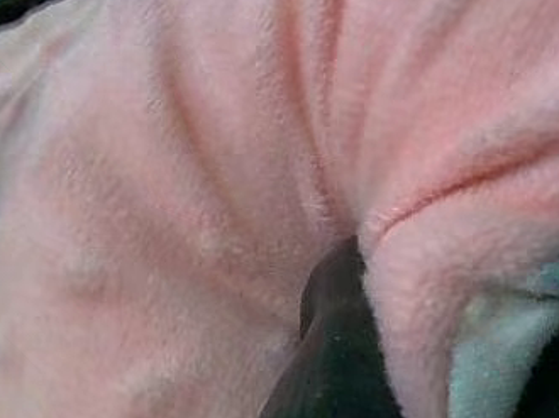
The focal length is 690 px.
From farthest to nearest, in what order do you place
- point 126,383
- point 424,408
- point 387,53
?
point 126,383
point 387,53
point 424,408

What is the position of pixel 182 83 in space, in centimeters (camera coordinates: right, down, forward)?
(-1.4, -1.9, 10.8)

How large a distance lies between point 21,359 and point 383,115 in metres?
0.072

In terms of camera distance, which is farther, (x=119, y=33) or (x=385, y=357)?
(x=119, y=33)

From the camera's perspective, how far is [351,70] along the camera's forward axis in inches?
3.43

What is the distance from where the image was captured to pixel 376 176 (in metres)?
0.084

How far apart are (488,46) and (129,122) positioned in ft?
0.202

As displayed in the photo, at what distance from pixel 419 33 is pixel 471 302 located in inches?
1.29

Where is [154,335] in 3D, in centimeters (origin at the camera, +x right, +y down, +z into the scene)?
(-1.8, 1.9, 10.4)

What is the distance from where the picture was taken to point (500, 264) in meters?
0.060

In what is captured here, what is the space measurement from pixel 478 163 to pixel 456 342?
17mm

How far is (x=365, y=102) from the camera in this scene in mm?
86

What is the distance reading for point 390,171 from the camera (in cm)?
8.0

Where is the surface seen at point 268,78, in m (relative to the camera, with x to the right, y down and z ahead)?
(-0.001, -0.018, 0.097)

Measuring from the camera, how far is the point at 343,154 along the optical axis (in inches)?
3.61

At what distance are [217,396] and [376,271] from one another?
40 mm

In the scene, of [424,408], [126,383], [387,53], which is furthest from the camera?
[126,383]

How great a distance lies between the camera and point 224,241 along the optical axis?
105 millimetres

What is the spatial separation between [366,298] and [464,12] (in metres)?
0.032

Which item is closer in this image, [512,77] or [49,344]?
[512,77]

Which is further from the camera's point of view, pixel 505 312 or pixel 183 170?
pixel 183 170

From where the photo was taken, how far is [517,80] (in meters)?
0.065

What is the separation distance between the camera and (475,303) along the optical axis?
60 mm
